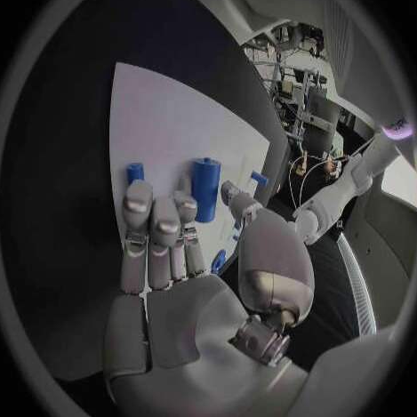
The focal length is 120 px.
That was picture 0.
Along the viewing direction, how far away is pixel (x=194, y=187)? 5.7 inches
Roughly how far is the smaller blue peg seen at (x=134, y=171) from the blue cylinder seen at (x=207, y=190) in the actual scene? 3.2 inches
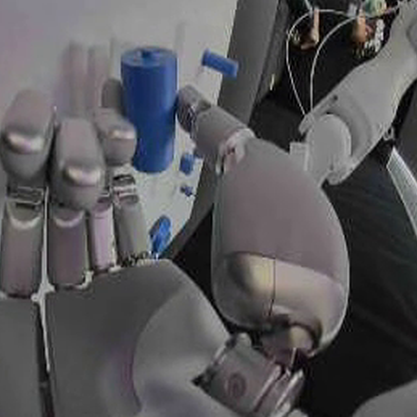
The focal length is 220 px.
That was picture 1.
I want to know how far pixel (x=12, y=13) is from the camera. 2.1 inches
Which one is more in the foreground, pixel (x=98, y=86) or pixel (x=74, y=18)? pixel (x=74, y=18)
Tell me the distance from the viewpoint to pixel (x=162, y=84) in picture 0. 3.1 inches
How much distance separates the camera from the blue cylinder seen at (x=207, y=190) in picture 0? 5.5 inches
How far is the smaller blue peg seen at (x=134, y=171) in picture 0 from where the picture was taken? 3.2 inches
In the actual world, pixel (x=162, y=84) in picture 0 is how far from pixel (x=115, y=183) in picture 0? 3.3 inches
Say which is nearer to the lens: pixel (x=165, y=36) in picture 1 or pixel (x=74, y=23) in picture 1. pixel (x=74, y=23) in picture 1
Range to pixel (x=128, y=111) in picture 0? 2.8 inches
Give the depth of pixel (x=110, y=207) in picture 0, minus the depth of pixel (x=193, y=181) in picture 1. -12.5 inches
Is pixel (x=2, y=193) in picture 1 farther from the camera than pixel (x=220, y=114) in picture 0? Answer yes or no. no
